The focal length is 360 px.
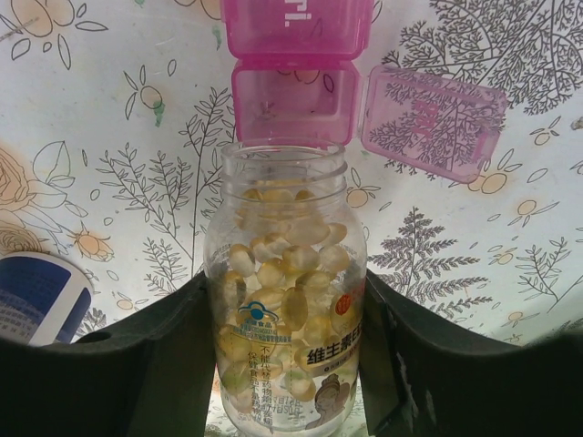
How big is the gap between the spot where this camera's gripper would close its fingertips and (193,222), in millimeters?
54

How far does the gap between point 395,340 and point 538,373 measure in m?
0.044

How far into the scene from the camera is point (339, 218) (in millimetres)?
101

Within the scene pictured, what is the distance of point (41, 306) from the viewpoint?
16.5 cm

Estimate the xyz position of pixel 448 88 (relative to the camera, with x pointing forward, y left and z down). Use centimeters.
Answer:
(12.9, -5.7, -4.9)

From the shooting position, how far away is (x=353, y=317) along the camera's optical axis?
10.6 centimetres

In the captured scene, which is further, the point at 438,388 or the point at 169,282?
the point at 169,282

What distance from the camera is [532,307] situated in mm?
212

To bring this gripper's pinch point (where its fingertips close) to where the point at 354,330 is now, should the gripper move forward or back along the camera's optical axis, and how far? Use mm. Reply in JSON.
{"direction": "back", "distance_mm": 41}

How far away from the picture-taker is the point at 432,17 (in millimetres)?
115

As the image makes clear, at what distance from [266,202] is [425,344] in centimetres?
5.0

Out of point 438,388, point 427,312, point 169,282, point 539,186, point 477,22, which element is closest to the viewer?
point 438,388

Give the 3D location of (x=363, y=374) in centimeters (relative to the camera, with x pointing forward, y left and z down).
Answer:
(12.1, -2.4, 5.2)

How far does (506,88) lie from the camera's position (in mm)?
130

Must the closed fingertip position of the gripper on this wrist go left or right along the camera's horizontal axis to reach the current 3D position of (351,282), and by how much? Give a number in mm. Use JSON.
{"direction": "right", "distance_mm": 18}

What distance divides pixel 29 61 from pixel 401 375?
15.4 cm

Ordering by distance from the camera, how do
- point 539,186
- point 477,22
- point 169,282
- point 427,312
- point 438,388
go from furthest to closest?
point 169,282 > point 539,186 > point 477,22 > point 427,312 > point 438,388

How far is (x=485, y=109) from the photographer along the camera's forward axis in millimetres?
135

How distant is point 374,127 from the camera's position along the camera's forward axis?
13.9 centimetres

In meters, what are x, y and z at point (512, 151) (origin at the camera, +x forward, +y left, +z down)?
(0.146, -0.091, -0.029)

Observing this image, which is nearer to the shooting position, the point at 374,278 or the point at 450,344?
the point at 450,344

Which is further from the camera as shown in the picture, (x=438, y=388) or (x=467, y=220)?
(x=467, y=220)

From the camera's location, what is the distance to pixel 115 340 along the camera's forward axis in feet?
0.224

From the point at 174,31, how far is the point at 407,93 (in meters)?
0.084

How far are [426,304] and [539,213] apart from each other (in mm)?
78

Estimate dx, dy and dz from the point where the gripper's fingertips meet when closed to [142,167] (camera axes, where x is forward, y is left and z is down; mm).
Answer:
(2, 62, -43)

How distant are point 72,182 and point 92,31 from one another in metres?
0.067
